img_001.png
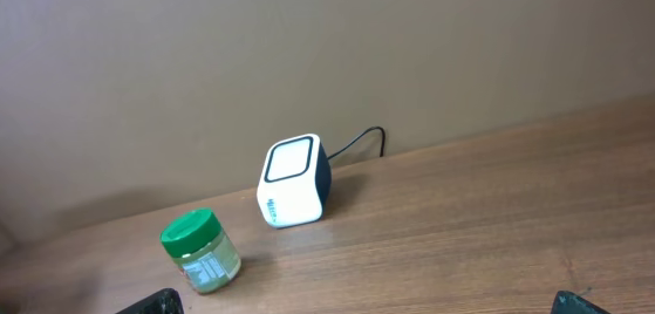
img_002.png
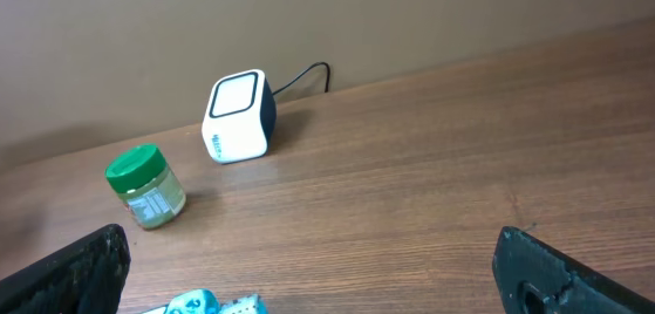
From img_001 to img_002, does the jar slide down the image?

no

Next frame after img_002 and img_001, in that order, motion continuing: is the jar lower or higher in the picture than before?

lower

